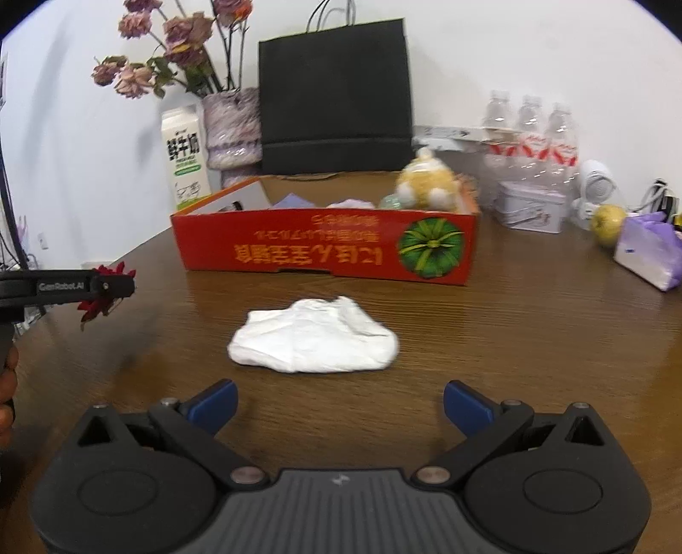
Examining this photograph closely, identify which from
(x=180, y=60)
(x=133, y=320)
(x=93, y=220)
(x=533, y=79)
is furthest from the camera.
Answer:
(x=93, y=220)

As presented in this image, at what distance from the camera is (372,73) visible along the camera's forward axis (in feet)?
1.232

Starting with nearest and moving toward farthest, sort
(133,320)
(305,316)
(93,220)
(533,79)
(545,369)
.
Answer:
(545,369) < (305,316) < (133,320) < (533,79) < (93,220)

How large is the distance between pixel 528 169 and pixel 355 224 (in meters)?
0.389

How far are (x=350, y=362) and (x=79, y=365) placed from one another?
0.248m

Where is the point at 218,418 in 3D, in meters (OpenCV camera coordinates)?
(-0.047, 0.042, 0.108)

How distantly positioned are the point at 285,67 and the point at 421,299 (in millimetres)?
436

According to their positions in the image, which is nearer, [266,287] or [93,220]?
[266,287]

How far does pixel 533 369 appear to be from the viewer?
0.186 m

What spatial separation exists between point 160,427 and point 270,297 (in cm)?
22.2

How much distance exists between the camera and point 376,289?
28.8 cm

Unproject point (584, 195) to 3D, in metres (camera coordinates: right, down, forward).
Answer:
(0.432, -0.200, 0.418)

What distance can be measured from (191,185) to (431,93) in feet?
1.537

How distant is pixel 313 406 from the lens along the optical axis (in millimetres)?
180

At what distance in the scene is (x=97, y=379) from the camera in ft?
0.652

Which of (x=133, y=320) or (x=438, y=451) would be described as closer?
(x=438, y=451)

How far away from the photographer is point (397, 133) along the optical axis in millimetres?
417

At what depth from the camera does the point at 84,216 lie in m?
0.816

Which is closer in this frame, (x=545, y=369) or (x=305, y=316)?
(x=545, y=369)

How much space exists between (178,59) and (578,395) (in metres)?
0.643

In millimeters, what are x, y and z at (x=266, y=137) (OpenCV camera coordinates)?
(-130, -290, 473)

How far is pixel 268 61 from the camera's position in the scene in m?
0.399

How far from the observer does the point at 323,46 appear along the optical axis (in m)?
0.369
